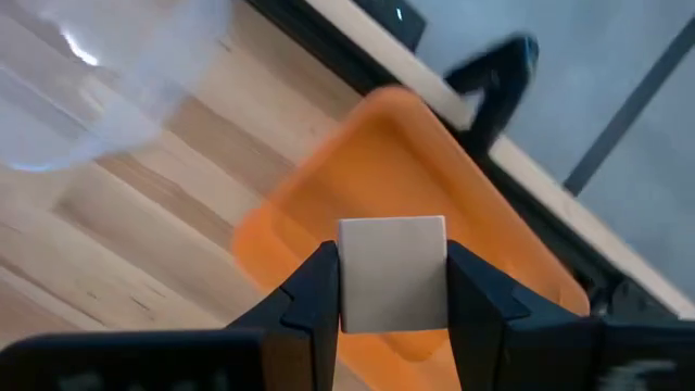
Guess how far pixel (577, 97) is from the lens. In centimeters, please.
116.8
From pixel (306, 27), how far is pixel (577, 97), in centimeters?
124.6
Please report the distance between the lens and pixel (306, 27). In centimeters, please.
22.3
